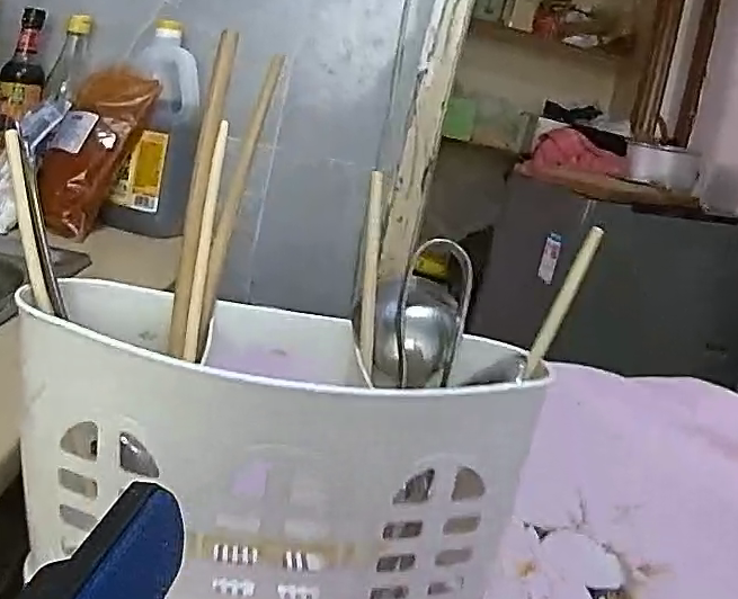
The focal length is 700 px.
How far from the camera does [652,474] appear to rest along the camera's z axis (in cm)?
44.5

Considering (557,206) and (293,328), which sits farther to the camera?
(557,206)

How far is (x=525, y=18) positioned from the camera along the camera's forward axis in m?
2.045

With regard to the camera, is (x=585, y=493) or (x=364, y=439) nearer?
(x=364, y=439)

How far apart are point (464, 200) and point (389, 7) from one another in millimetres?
1426

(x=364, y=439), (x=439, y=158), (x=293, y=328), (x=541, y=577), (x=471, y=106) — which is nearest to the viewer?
(x=364, y=439)

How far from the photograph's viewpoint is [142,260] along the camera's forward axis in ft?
2.310

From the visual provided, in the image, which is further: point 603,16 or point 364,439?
point 603,16

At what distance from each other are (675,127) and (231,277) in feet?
5.324

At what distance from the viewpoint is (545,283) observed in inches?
54.09

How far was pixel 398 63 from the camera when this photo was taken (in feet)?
2.760

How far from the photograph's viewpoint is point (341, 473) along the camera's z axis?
207 millimetres

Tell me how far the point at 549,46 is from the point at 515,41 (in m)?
0.114

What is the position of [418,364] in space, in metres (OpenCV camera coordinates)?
(0.019, 0.024, 0.260)

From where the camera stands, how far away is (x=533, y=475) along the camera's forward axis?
16.42 inches

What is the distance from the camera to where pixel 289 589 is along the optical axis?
0.709 feet

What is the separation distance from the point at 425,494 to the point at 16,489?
0.753 ft

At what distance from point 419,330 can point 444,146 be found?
1980 mm

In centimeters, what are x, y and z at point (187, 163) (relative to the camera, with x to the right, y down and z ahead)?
(-22.1, -16.1, 80.4)

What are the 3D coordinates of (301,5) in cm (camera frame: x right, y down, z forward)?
(-9.3, -36.8, 81.4)

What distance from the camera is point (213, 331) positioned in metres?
0.263

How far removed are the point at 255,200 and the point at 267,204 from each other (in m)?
0.017

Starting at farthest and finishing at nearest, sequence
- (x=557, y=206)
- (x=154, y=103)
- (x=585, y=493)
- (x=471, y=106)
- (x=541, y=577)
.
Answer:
(x=471, y=106), (x=557, y=206), (x=154, y=103), (x=585, y=493), (x=541, y=577)
